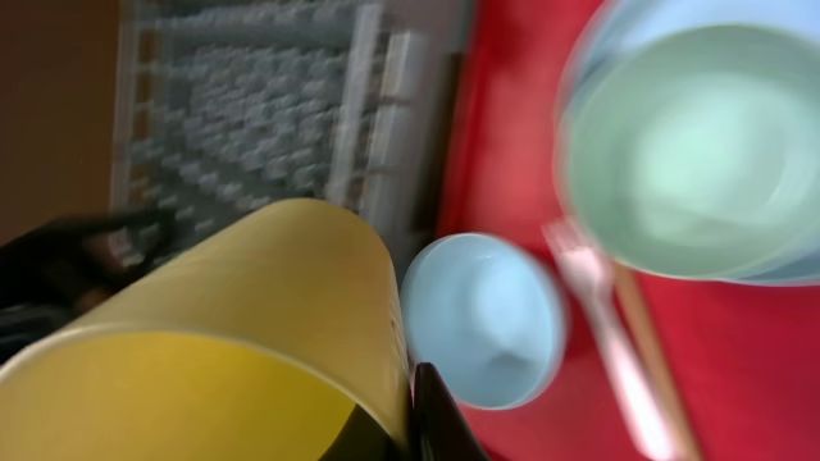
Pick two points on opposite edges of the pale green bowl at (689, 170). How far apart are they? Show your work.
Actual size ≈ 13.7 cm
Edge pixels: (689, 31), (689, 278)
Size in the image = 278 - 31 = 247 px
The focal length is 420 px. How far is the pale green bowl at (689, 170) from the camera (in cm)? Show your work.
Distance from the camera = focal length · actual size / size in the image = 420 · 13.7 / 247 = 23.3 cm
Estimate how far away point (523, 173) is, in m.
0.305
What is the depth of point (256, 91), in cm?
49.6
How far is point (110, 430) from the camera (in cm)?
9.3
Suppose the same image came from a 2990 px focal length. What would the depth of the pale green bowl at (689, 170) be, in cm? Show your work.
Distance from the camera = focal length · actual size / size in the image = 2990 · 13.7 / 247 = 165.8 cm
